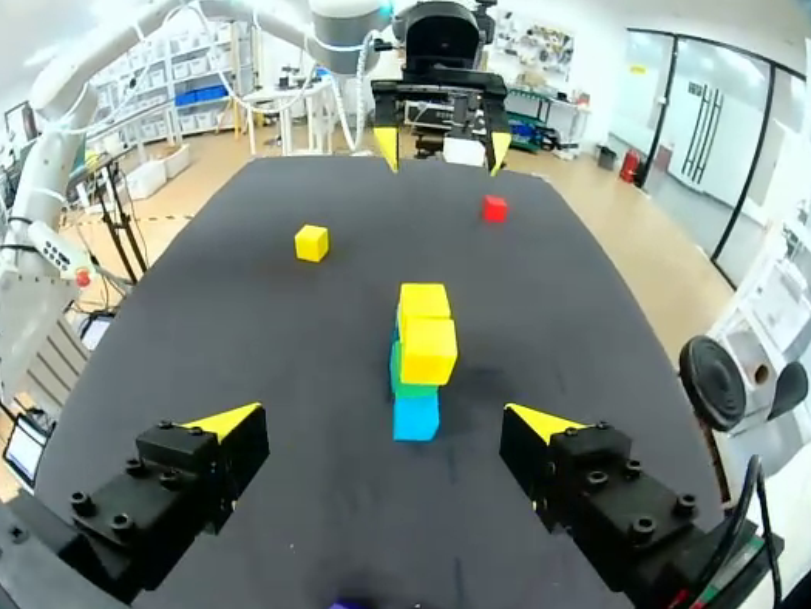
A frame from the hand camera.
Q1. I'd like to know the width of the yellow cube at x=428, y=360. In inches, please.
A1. Around 1.2in

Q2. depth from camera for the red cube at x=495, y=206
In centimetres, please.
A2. Around 47.2cm

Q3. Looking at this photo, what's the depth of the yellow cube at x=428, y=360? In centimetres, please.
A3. Around 18.8cm

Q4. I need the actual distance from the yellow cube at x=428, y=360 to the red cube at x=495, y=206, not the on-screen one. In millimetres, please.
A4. Around 358mm

